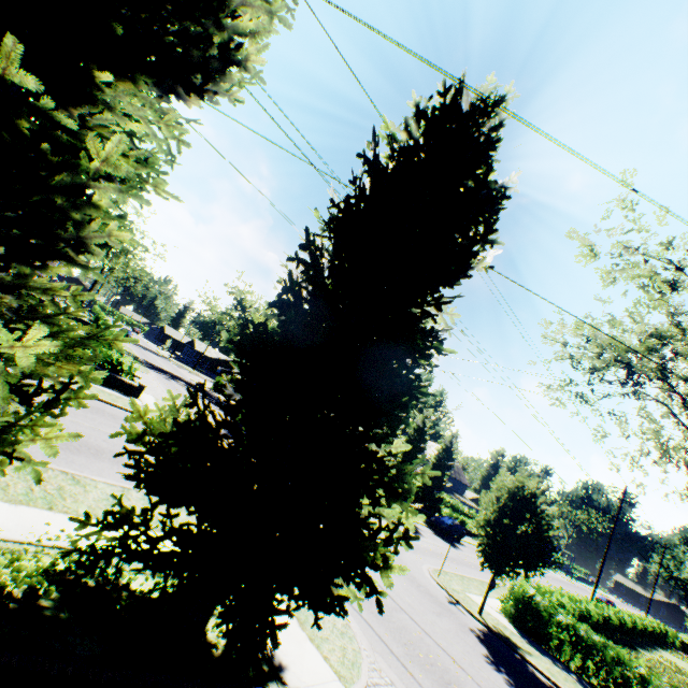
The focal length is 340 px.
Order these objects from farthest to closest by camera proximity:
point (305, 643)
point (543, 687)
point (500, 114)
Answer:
1. point (543, 687)
2. point (500, 114)
3. point (305, 643)

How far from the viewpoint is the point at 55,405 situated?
4.48 meters

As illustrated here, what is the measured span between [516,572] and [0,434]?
1770 cm

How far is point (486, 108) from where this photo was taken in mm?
7816

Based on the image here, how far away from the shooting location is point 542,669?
12.4 meters

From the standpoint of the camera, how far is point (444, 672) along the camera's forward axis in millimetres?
8820

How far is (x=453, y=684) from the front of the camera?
849cm

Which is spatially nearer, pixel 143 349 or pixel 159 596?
pixel 159 596

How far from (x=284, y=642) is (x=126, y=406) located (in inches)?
567

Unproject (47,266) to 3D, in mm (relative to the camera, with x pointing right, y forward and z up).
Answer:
(-3371, 3916, 887)

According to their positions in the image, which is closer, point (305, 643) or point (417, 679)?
point (305, 643)

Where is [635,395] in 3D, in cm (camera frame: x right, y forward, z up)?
(1734, 2044, -303)

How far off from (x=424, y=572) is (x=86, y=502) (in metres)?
15.4

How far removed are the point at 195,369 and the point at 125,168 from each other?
8344 centimetres

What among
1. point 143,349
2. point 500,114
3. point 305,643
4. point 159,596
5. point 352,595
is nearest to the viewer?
point 159,596

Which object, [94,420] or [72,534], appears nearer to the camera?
[72,534]

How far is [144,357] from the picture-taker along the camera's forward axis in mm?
47281

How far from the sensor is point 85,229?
3.59m

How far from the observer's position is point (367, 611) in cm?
984

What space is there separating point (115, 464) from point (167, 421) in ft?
19.2

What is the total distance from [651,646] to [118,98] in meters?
57.8

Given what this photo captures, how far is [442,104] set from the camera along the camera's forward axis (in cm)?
656

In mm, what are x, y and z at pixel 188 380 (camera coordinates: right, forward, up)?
(-22183, 49125, -5143)
